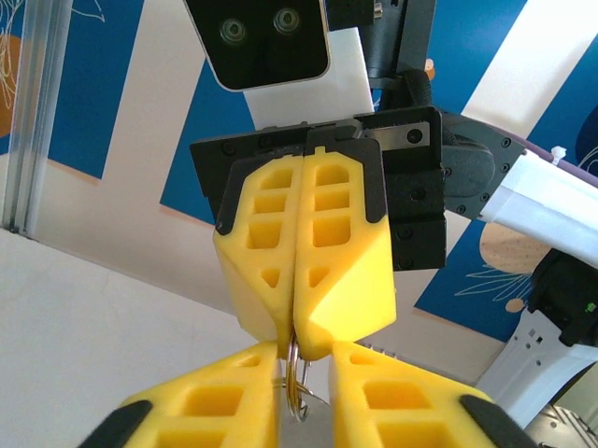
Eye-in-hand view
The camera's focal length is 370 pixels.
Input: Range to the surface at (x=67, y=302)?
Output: About 0.558 m
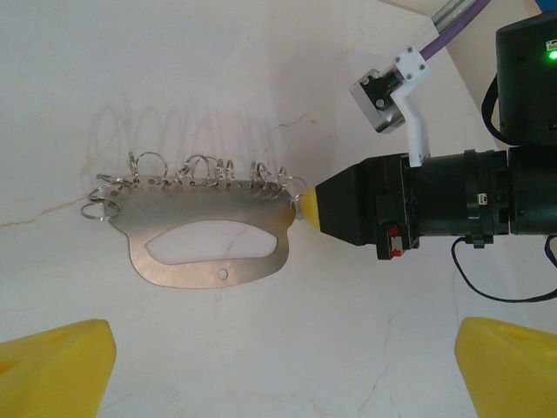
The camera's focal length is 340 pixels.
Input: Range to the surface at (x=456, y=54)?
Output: About 0.673 m
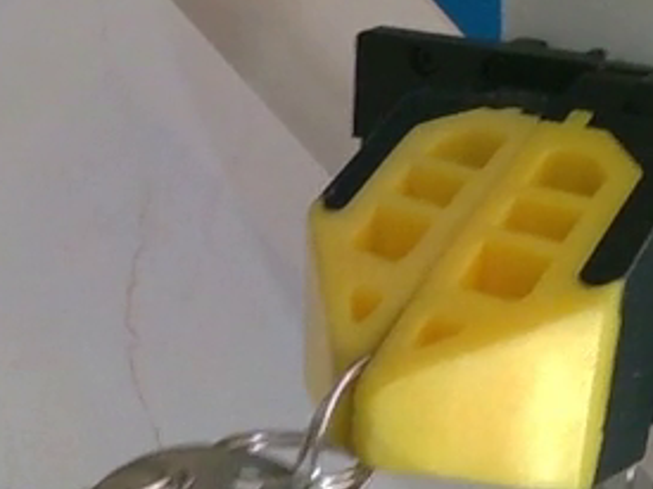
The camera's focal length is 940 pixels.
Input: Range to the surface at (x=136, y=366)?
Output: About 0.459 m
